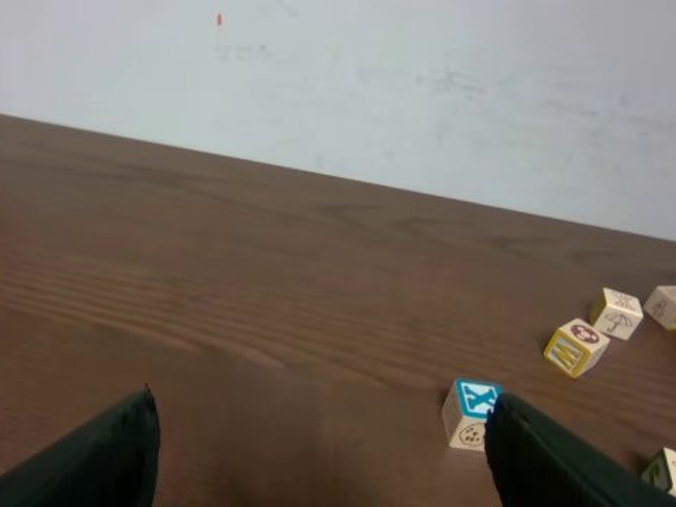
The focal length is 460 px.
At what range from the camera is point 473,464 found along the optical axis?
0.280 m

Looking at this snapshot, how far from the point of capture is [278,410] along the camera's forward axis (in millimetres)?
289

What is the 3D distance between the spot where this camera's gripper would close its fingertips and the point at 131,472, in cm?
3.7

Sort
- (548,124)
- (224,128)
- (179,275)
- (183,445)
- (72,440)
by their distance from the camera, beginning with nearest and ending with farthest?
(72,440)
(183,445)
(179,275)
(548,124)
(224,128)

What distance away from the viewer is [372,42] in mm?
521

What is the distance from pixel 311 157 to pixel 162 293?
30.3cm

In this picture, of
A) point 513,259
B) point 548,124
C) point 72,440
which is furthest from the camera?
point 548,124

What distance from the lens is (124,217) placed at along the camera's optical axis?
0.447 metres

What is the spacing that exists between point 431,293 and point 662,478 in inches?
8.24

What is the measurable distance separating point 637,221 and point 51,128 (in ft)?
2.562

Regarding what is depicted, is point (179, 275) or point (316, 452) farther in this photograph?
point (179, 275)

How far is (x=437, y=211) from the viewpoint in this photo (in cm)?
57.2

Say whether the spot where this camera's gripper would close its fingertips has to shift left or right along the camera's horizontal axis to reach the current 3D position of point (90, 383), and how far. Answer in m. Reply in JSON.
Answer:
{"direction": "left", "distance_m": 0.152}

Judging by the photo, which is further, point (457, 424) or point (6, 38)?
point (6, 38)

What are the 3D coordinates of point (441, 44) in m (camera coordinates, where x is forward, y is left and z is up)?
(0.515, -0.116, 0.234)

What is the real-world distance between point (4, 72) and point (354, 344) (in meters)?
0.594

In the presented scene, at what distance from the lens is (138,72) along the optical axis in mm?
565

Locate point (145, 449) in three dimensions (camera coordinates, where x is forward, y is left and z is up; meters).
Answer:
(0.090, 0.039, -0.039)

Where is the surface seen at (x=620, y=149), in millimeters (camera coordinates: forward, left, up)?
(554, -338, 124)

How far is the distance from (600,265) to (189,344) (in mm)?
453

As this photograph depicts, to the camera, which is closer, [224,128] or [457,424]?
[457,424]

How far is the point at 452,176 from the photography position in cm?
59.2

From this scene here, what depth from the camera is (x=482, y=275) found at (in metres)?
0.464

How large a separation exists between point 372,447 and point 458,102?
1.369 ft

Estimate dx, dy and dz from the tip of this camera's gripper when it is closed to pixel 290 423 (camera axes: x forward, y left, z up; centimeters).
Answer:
(18.7, 2.6, -7.1)

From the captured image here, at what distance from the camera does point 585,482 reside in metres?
0.064

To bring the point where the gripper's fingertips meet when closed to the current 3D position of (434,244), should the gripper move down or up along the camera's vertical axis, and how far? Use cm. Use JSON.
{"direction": "up", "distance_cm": 4.4}
